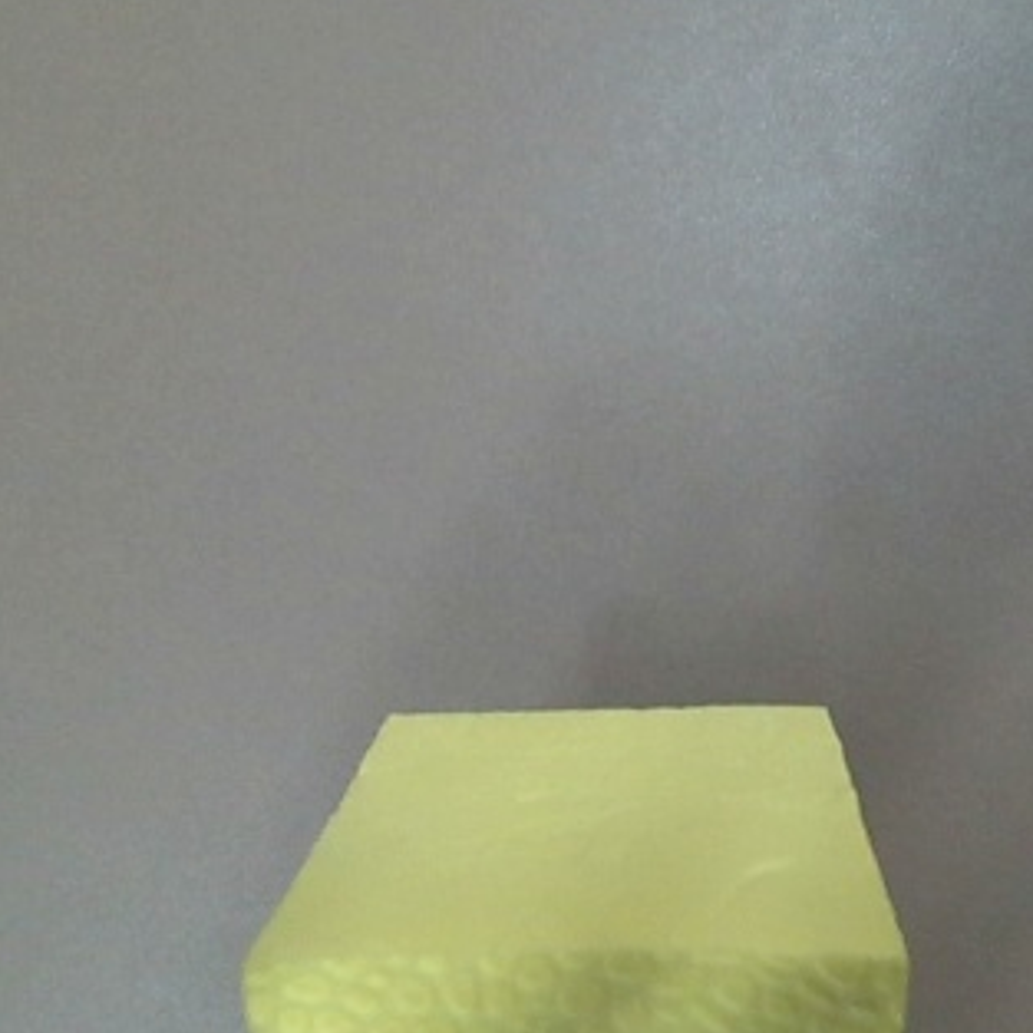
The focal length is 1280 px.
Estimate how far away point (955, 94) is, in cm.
28.0
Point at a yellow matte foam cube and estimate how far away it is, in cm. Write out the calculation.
Pixel: (575, 975)
Opposite edges: (249, 1018), (902, 1018)
Apparent span = 902 - 249 = 653 px
True span ≈ 5.9 cm
Depth = focal length × true span / apparent span = 1280 × 5.9 / 653 = 11.6 cm
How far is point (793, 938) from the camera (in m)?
0.11
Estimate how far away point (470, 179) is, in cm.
28.9
